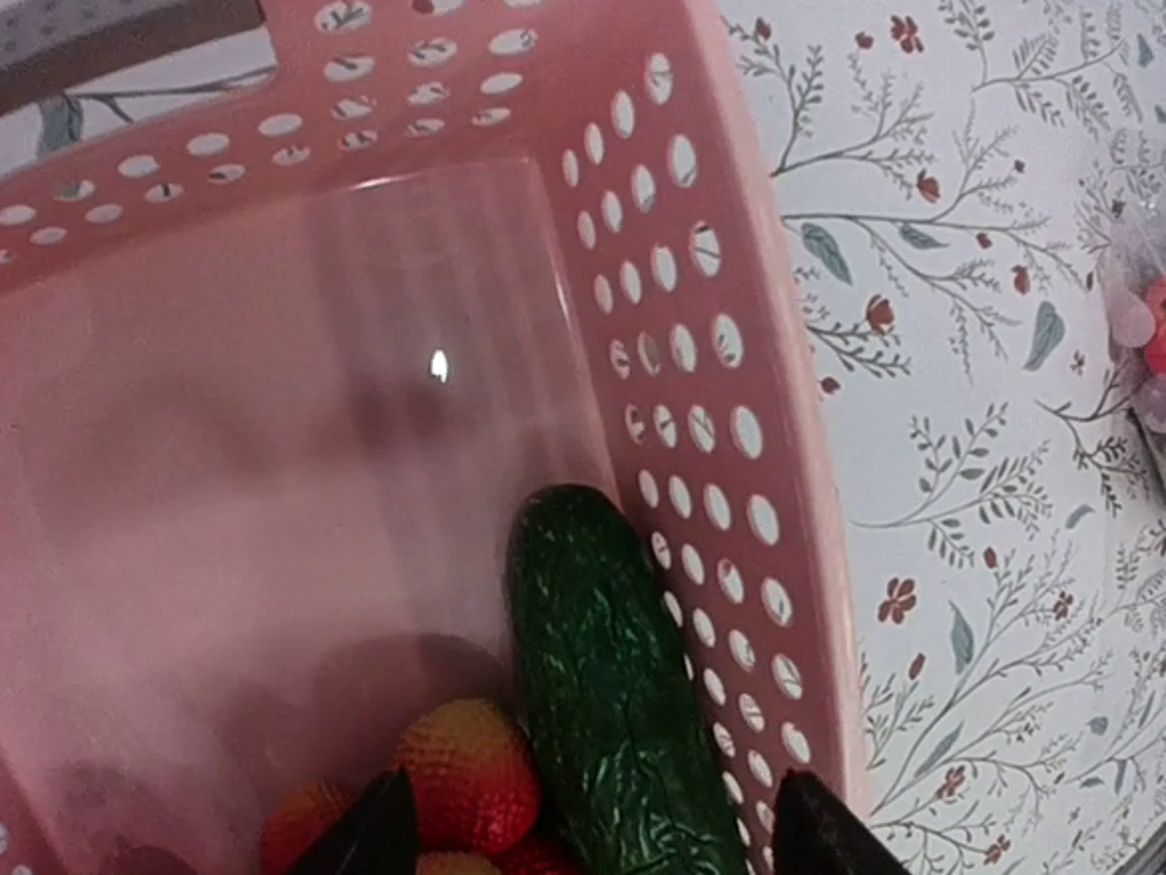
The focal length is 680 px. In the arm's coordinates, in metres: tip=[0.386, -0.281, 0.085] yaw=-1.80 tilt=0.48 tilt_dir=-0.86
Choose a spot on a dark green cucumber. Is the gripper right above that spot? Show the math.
Dark green cucumber: pixel (610, 730)
Going straight down, the gripper lands at: (524, 679)
Offset right in the picture ~ 0.016 m
Offset up in the picture ~ -0.008 m
Picture right, in the arm's axes = (cos(yaw), sin(yaw)) = (cos(-1.80), sin(-1.80)) = (-0.227, -0.974)
Picture up, in the arm's axes = (-sin(yaw), cos(yaw)) = (0.974, -0.227)
Move = offset right * picture right + offset up * picture up = 0.016 * (-0.227, -0.974) + (-0.008) * (0.974, -0.227) = (-0.011, -0.014) m
Goal = tip + move = (0.386, -0.281) + (-0.011, -0.014) = (0.375, -0.295) m
Length of the move = sqrt((-0.011)**2 + (-0.014)**2) = 0.018 m
Lined up (within 0.02 m)? 0.018 < 0.02, so yes
